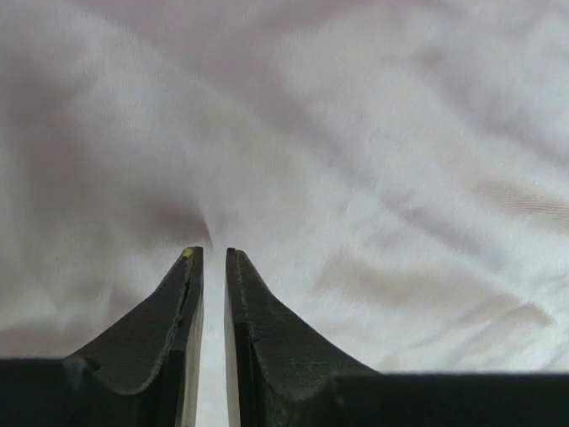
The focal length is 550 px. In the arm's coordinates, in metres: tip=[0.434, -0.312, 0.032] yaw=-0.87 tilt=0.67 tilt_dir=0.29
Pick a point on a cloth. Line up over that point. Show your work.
Cloth: at (390, 83)
Where the gripper would land: (196, 240)
Offset right in the picture ≈ 0.062 m
Offset up in the picture ≈ 0.046 m
Picture right, in the arm's axes = (cos(yaw), sin(yaw)) = (cos(-0.87), sin(-0.87)) = (0.645, -0.764)
Picture up, in the arm's axes = (-sin(yaw), cos(yaw)) = (0.764, 0.645)
Move = offset right * picture right + offset up * picture up = 0.062 * (0.645, -0.764) + 0.046 * (0.764, 0.645) = (0.075, -0.018) m
Target = tip + move = (0.434, -0.312) + (0.075, -0.018) = (0.509, -0.330) m
Distance to move = sqrt(0.075^2 + (-0.018)^2) = 0.077 m
Lined up before moving (within 0.02 m)? 0.077 >= 0.02, so no
